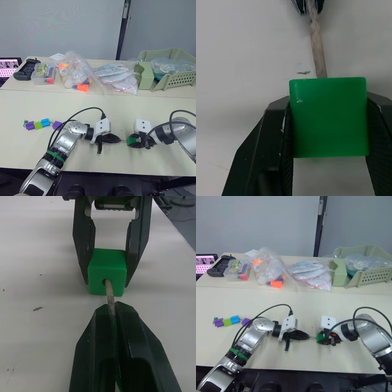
Input: am i right that the spot at (245, 87) is further from camera than the spot at (360, 141)
(a) No
(b) Yes
Output: (b)
Input: Give me the direct distance from the spot at (360, 141) to the block at (328, 115).
(a) 6.3cm
(b) 3.0cm
(c) 1.4cm
Output: (c)
Input: What's the camera depth reading for the block at (328, 115)?
(a) 16.2cm
(b) 11.4cm
(c) 8.0cm
(d) 5.6cm
Output: (c)
